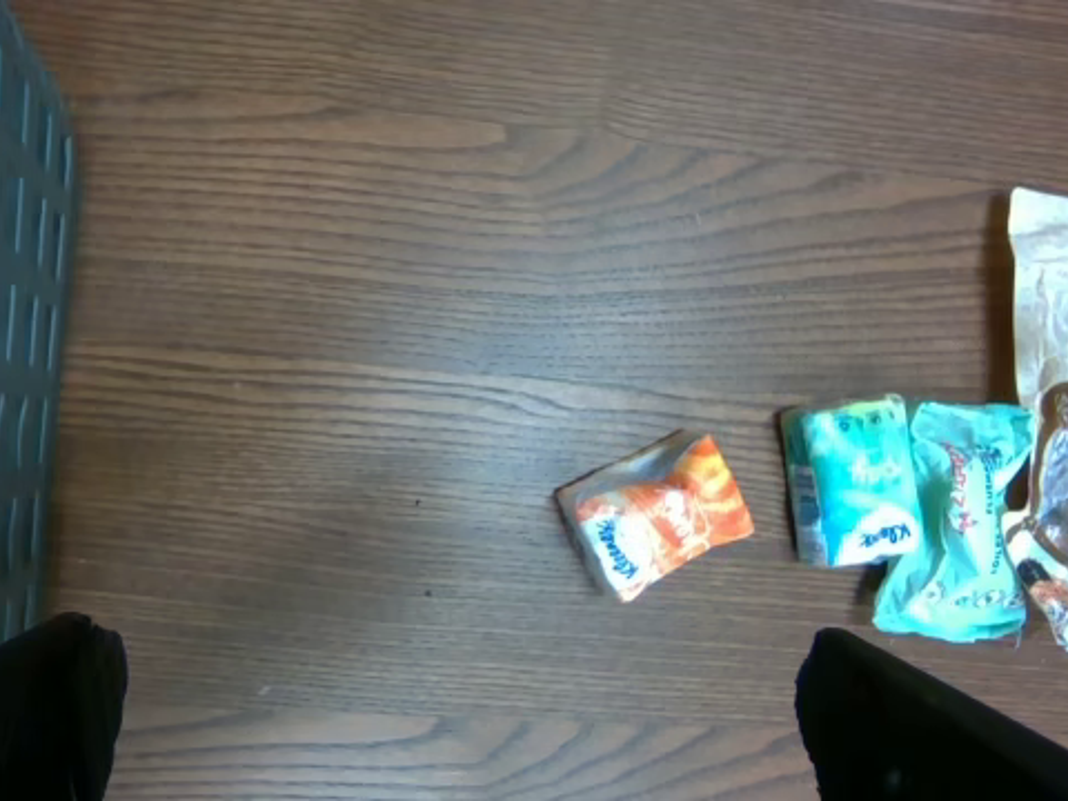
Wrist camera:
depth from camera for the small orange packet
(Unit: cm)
31.6
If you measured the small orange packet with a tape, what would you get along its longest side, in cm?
7.7
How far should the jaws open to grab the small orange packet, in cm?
5.3
